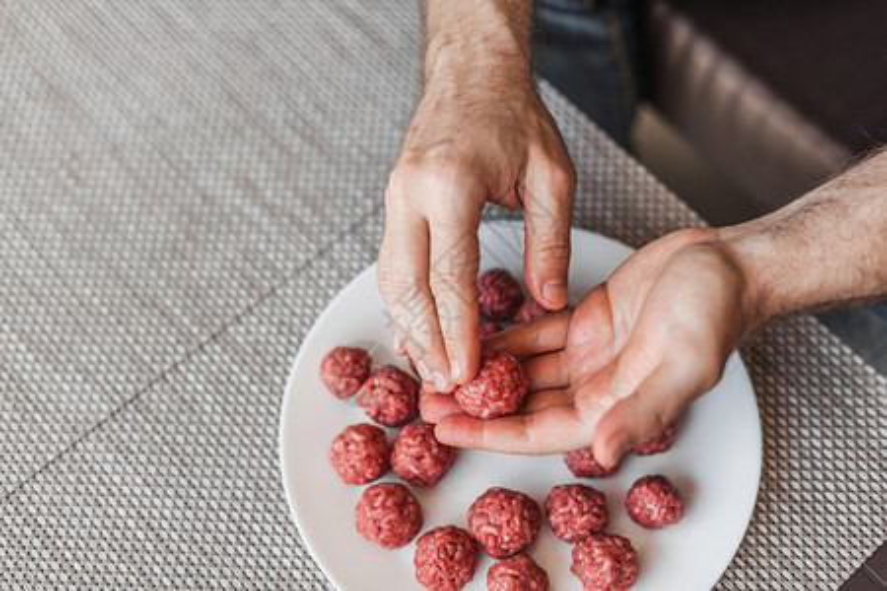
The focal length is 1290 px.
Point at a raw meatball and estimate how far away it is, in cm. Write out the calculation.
Location: (493, 387)
Edges: (468, 412), (519, 363)
Size in pixels = √((519 − 468)² + (412 − 363)²) = 71 px
Physical size ≈ 3.8 cm
Distance = focal length × physical size ÷ size in pixels = 1290 × 3.8 ÷ 71 = 69.0 cm
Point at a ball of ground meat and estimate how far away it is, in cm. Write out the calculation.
Location: (503, 521)
Edges: (470, 519), (541, 525)
Size in pixels = √((541 − 470)² + (525 − 519)²) = 71 px
Physical size ≈ 3.8 cm
Distance = focal length × physical size ÷ size in pixels = 1290 × 3.8 ÷ 71 = 69.0 cm
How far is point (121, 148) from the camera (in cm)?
85.0
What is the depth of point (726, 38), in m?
0.889
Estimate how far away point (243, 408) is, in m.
0.757
